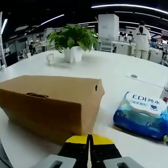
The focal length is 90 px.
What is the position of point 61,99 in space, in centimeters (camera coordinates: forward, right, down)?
(10.3, -2.6, 1.8)

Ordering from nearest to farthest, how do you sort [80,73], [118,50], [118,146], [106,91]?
[118,146] → [106,91] → [80,73] → [118,50]

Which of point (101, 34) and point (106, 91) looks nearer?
point (106, 91)

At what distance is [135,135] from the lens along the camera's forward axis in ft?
0.55

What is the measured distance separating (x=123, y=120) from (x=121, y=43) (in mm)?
3193

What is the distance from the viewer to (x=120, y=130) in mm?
187

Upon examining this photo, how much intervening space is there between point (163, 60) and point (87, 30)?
280.6cm

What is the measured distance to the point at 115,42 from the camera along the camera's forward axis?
284.7 centimetres

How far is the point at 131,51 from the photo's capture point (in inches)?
112.83

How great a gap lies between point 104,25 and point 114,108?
5615 millimetres

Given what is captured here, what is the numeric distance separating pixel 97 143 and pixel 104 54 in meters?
1.00

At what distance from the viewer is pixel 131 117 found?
0.549 ft

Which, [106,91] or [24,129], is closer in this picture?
[24,129]

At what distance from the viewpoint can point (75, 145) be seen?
3.05 inches

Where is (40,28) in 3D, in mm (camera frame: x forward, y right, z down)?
(5167, -3160, -4081)

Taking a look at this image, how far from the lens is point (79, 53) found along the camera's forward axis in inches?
27.07

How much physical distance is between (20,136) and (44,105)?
17.8cm

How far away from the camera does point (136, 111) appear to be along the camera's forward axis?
162 mm

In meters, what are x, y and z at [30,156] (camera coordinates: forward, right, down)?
(0.132, -0.126, 0.157)

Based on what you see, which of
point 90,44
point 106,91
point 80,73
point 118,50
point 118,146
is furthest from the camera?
point 118,50

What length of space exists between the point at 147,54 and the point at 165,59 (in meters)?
0.81

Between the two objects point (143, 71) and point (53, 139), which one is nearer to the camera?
point (53, 139)

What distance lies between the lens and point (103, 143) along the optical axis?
0.08 metres
